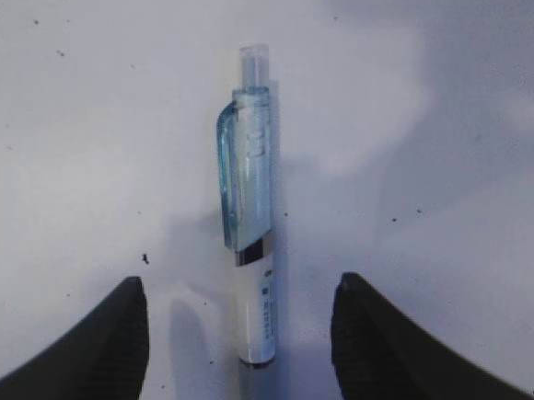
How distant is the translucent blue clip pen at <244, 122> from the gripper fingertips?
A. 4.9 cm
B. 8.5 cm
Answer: A.
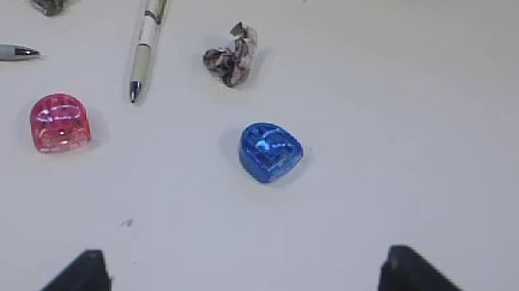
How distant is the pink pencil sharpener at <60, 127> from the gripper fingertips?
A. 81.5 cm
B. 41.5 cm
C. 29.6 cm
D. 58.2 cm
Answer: C.
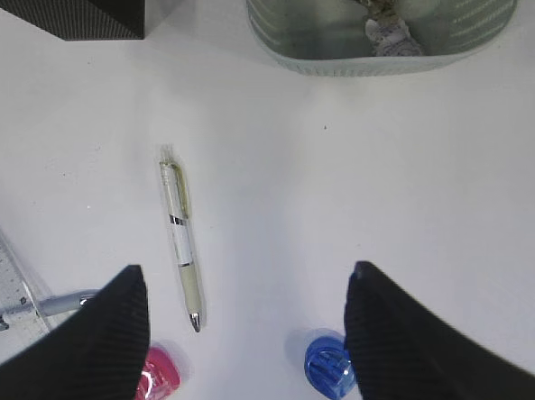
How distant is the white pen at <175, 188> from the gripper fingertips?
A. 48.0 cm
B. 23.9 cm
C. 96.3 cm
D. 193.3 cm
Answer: B.
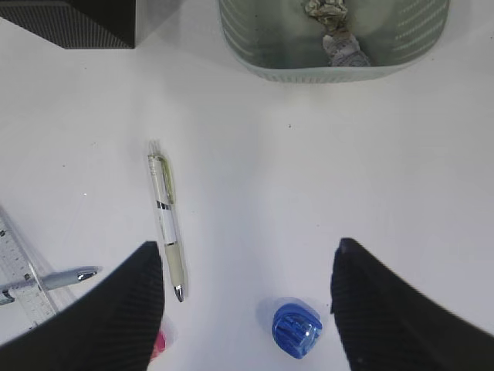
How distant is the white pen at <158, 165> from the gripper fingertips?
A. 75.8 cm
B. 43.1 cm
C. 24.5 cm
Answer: C.
